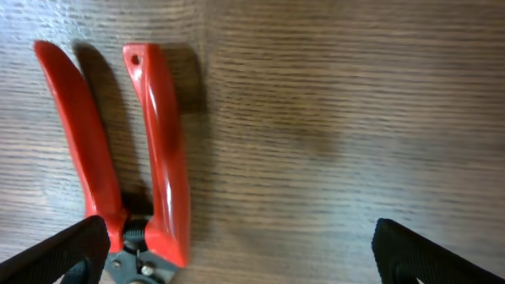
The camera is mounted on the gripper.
Prompt: need the TCP aimed at the red-handled pliers, camera frame up or down?
Response: down

Prompt: Tool tip moves 40 millimeters along its heading. Still short of the red-handled pliers afterwards? Reply YES or NO.
Response: NO

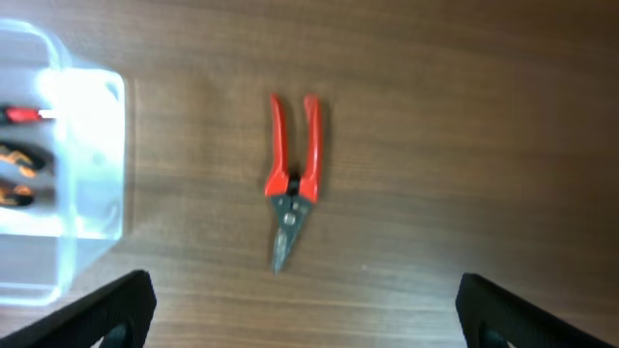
Prompt: Tool tip moves 100 millimeters along its heading. Still short of the red-handled pliers at pixel x=291, y=189 afterwards? Reply YES or NO.
Response: YES

